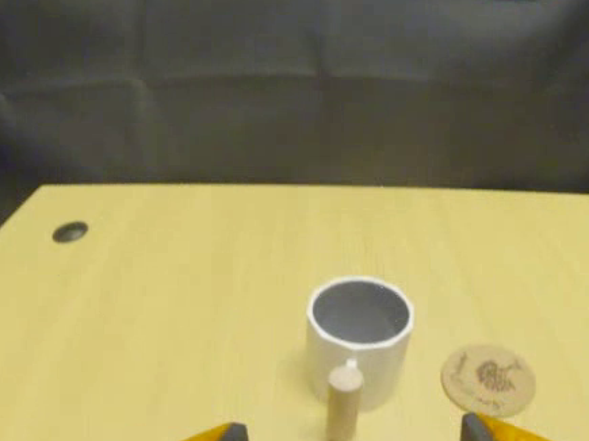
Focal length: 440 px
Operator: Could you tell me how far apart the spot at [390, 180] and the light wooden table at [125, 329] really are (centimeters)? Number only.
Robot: 54.8
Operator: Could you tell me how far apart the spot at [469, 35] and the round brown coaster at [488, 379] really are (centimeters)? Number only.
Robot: 59.3
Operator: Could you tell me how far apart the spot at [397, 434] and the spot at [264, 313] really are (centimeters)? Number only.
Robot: 20.6
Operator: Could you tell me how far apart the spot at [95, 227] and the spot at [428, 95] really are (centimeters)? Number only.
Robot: 59.4
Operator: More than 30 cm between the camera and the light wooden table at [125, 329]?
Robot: yep
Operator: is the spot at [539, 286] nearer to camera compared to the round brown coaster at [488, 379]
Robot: nope
